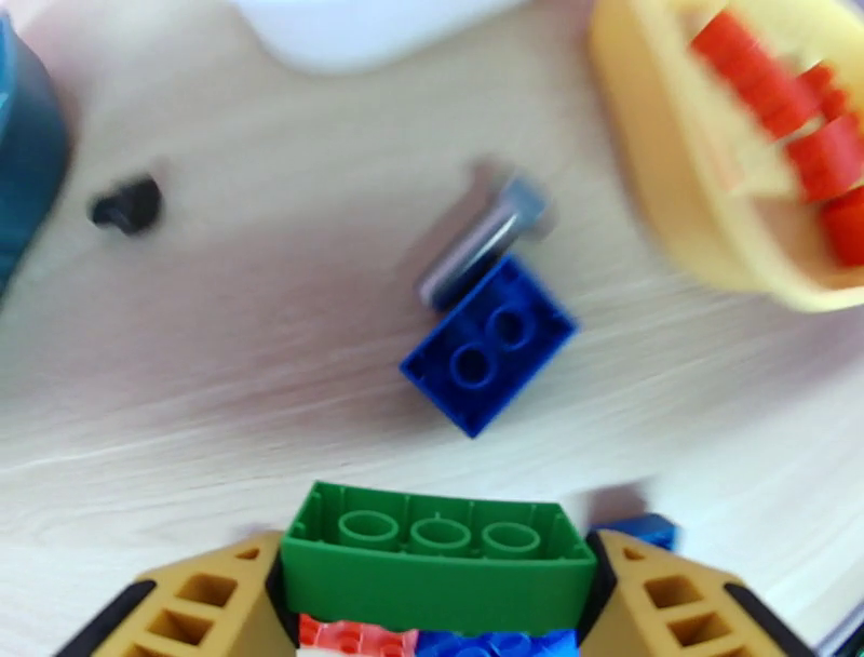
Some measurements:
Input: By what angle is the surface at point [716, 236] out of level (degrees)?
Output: 74
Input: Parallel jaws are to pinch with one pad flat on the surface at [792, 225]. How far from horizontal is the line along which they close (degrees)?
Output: 90
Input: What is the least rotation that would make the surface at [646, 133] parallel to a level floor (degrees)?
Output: 79
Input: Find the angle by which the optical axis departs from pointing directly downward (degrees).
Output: 2
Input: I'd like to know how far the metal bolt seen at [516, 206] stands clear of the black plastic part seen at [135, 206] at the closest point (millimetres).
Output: 106
